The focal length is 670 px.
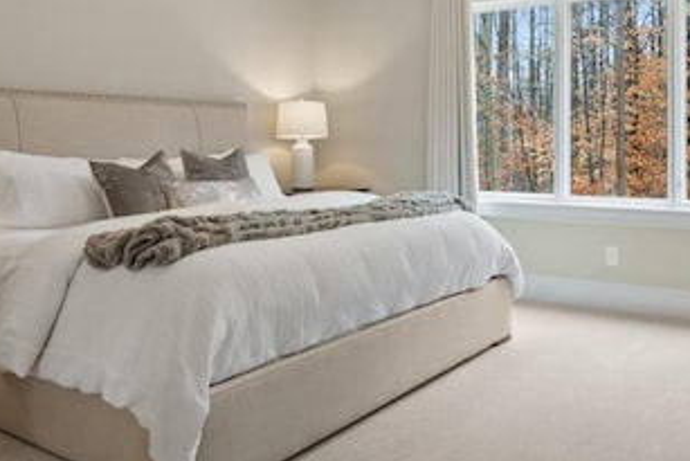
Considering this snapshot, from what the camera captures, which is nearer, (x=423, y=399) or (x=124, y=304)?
(x=124, y=304)

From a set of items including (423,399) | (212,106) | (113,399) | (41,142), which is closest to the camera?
(113,399)

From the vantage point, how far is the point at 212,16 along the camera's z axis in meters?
5.01

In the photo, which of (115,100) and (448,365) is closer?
(448,365)

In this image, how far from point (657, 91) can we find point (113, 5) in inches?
139

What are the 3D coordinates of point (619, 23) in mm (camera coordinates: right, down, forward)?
(1830, -1380, 4120)

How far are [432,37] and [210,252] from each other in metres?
3.01

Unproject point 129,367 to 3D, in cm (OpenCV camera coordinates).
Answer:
(-63, 40, 232)

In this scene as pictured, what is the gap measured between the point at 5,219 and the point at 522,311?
2887 millimetres

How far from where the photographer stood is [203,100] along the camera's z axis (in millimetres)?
5036

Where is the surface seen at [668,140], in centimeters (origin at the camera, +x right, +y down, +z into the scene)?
(206, -56, 395)

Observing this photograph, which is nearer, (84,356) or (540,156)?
(84,356)

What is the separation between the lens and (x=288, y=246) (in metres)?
2.61

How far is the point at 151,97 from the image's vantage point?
4.73 metres

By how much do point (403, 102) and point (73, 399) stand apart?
3.27 meters

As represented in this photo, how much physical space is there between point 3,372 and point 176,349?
1039mm

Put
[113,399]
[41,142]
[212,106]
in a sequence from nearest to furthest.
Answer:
[113,399] < [41,142] < [212,106]

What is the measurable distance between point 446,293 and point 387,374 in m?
0.54

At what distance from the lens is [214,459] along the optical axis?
7.56ft

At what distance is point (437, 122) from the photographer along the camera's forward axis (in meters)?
4.85

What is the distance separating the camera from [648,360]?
3281 millimetres

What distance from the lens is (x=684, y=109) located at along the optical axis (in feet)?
12.7

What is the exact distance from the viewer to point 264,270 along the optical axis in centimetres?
244
